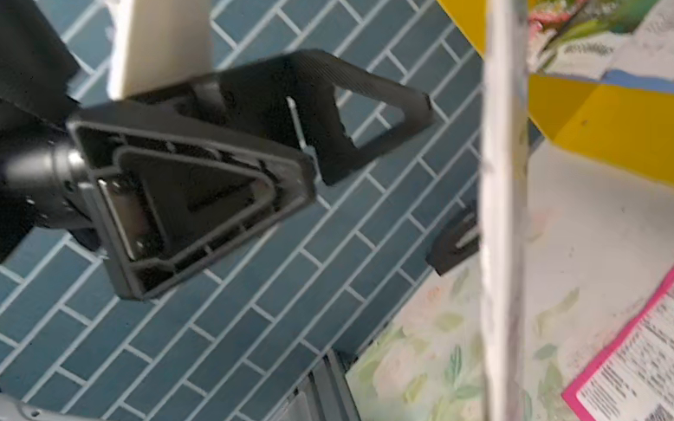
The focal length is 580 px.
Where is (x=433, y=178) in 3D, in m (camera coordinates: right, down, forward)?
(0.138, -0.040, 0.796)

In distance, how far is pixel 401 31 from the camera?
29.16 inches

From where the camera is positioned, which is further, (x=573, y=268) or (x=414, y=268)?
(x=414, y=268)

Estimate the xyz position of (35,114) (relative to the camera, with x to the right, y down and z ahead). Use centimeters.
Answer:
(-12.7, -3.9, 29.6)

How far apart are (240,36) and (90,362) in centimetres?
40.5

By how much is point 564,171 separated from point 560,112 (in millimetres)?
80

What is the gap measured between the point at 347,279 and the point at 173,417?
277 mm

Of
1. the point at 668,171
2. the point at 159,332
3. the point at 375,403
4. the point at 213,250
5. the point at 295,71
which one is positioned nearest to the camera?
the point at 213,250

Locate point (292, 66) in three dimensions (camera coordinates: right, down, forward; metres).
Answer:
(-0.017, -0.062, 0.284)

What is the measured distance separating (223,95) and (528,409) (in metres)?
0.364

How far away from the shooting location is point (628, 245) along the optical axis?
1.624 feet

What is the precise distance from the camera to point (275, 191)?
21.4 cm

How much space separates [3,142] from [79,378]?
533 millimetres

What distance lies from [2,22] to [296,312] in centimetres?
56.6

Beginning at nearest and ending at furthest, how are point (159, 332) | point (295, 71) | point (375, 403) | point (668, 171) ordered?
point (295, 71)
point (668, 171)
point (375, 403)
point (159, 332)

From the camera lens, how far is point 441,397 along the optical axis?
0.582m

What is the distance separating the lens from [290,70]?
28.5cm

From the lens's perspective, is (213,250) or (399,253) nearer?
(213,250)

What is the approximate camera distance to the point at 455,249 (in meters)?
0.706

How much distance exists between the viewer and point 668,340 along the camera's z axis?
404 mm

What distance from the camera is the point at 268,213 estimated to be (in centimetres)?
22.1

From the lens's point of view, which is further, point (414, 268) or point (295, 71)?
point (414, 268)

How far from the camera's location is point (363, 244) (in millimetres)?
804
